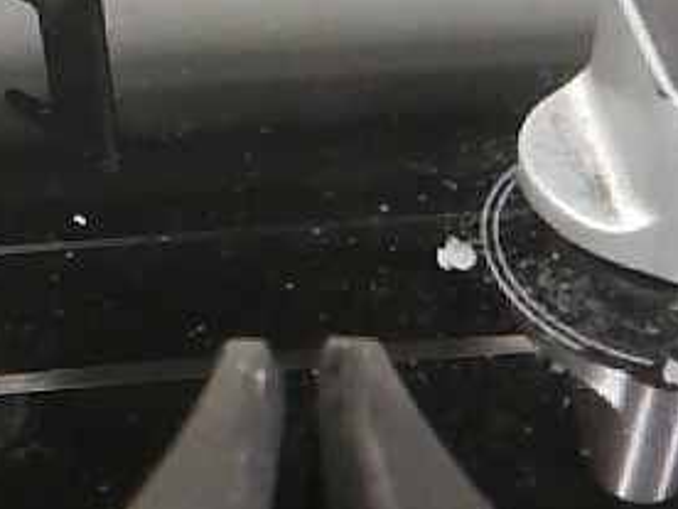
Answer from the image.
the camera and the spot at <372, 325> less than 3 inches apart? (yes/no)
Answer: No
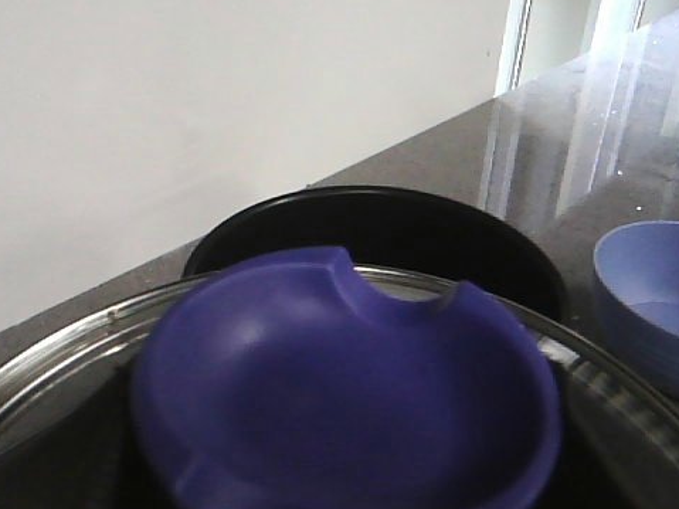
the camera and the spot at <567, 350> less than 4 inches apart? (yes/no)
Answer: No
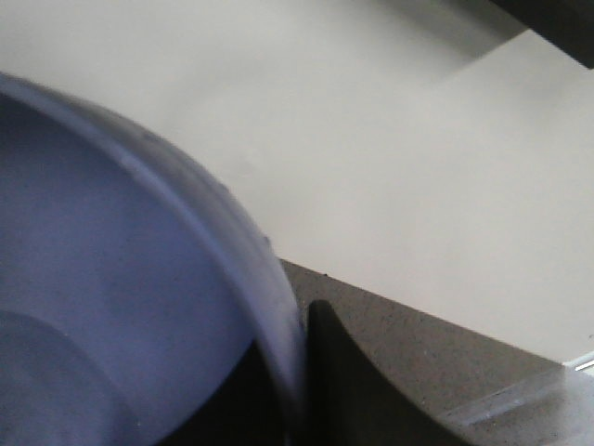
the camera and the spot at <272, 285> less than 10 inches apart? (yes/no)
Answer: Yes
